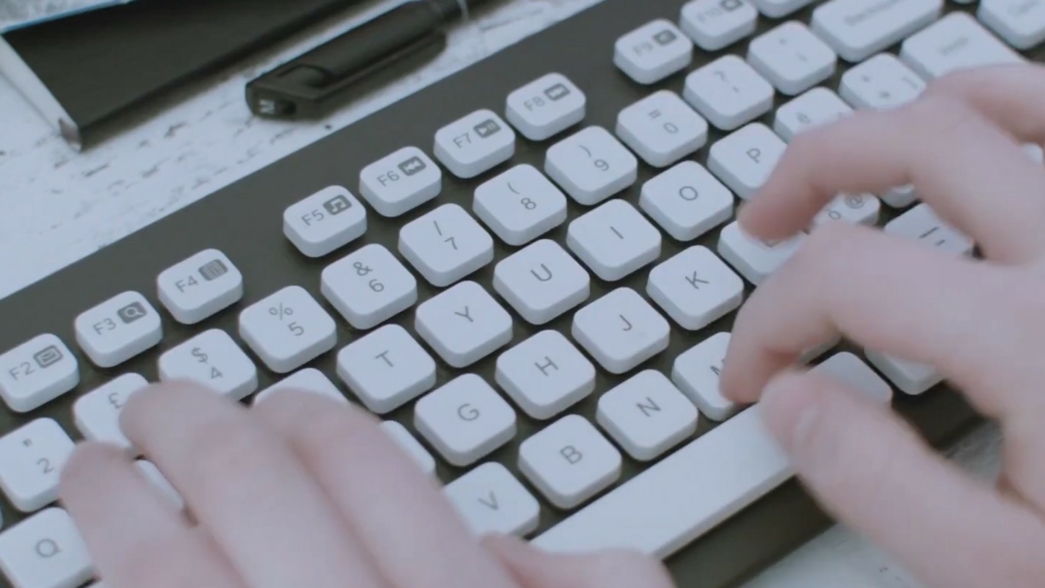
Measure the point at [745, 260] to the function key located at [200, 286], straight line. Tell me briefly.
~10.5 centimeters

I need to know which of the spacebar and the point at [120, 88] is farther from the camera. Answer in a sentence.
The point at [120, 88] sits farther back.

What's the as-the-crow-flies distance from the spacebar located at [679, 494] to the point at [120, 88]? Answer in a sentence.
I get 15.5 centimeters.

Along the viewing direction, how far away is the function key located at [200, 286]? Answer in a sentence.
That's 36.7 centimeters.

